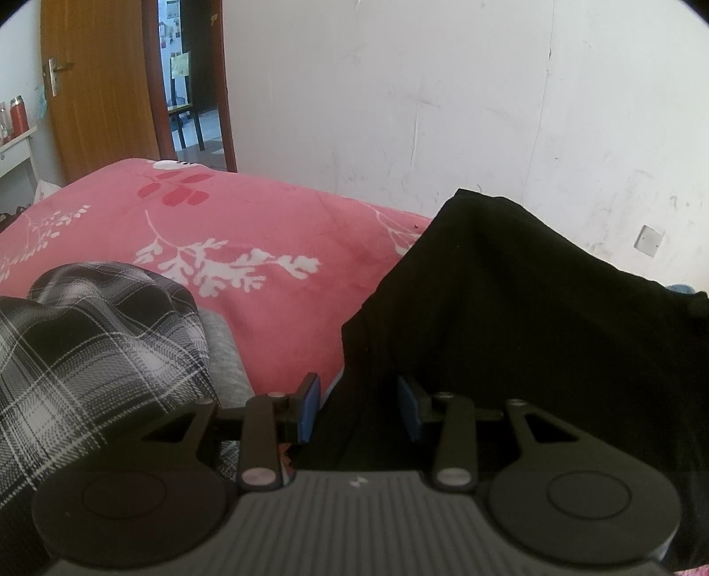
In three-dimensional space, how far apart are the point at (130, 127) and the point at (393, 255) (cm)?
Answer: My estimate is 199.6 centimeters.
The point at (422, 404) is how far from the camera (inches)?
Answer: Somewhere near 4.0 inches.
